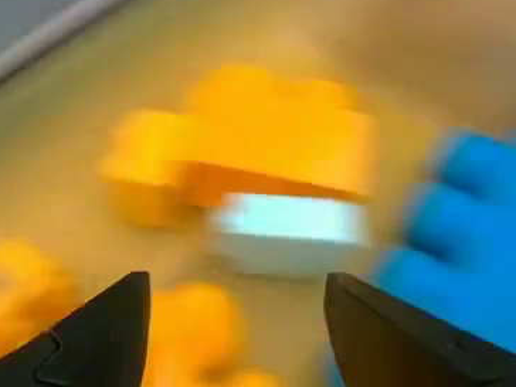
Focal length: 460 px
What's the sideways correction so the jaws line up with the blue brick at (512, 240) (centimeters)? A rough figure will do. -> It comes to 9 cm to the right.
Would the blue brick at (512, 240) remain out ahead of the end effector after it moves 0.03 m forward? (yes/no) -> yes
